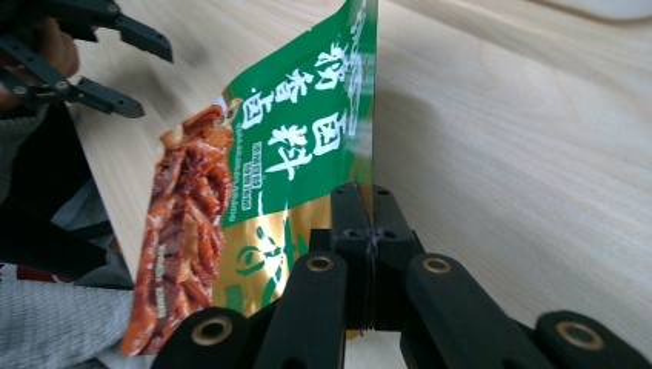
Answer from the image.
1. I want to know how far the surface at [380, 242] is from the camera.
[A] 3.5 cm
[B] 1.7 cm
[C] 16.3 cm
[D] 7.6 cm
D
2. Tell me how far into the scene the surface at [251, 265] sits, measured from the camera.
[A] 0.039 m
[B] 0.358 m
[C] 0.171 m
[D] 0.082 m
C
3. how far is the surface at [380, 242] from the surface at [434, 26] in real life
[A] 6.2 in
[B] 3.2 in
A
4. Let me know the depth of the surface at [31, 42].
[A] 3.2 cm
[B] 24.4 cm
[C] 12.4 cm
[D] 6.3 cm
B
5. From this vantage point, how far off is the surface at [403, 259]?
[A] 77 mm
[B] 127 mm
A
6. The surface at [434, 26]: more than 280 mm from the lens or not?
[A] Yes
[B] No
B
